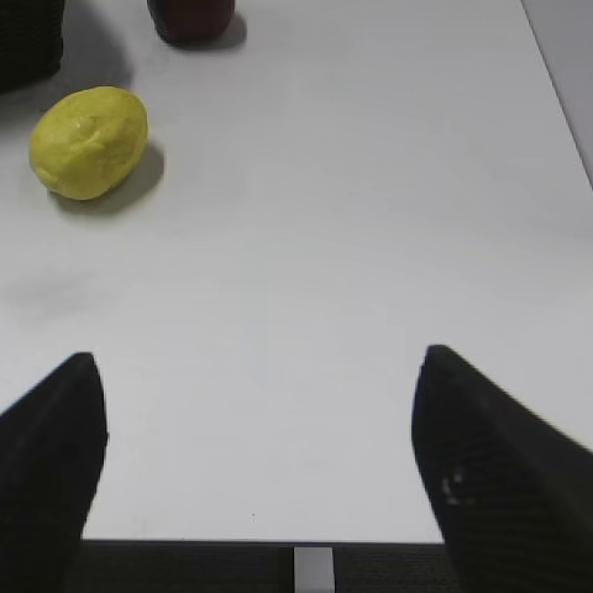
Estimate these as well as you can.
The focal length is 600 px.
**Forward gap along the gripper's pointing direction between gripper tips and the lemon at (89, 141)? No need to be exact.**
Roughly 0.31m

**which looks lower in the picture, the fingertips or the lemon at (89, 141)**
The fingertips

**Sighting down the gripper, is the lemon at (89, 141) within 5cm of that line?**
No

